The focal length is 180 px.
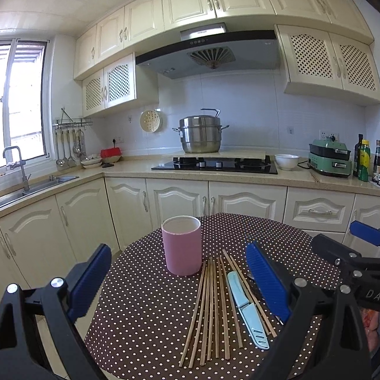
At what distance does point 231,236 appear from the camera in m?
0.432

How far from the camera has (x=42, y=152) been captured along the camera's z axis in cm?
109.7

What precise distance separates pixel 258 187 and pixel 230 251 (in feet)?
1.604

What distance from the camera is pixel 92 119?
147.4cm

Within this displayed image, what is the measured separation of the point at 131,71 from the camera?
105.6cm

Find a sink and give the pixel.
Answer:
[30, 190]

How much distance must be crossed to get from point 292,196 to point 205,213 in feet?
1.479

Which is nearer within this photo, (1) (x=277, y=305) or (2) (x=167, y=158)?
(1) (x=277, y=305)

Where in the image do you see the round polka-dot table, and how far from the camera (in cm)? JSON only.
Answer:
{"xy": [279, 234], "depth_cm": 41.5}

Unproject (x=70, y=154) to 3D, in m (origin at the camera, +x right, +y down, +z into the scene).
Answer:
(-1.054, -0.329, 1.315)

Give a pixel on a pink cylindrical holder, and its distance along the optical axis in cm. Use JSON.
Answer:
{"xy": [182, 246], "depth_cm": 30.7}

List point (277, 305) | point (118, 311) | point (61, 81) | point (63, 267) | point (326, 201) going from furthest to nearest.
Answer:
point (61, 81) > point (63, 267) > point (326, 201) > point (118, 311) > point (277, 305)

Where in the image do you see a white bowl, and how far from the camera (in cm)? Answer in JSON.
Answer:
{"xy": [287, 161], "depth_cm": 85.1}

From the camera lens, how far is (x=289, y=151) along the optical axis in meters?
1.110

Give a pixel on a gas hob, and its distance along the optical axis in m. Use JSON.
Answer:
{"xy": [217, 165], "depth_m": 0.941}

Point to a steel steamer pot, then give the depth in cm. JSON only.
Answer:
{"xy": [201, 132], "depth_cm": 97.5}

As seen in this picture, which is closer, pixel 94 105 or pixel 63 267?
pixel 63 267

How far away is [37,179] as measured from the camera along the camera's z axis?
103.8cm

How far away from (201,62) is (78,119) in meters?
1.183

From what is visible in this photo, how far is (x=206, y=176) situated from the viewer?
85.7 cm

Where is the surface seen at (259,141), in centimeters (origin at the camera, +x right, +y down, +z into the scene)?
(49.3, -33.9, 117.2)

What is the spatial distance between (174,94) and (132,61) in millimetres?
437

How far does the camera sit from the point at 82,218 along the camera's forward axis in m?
0.986
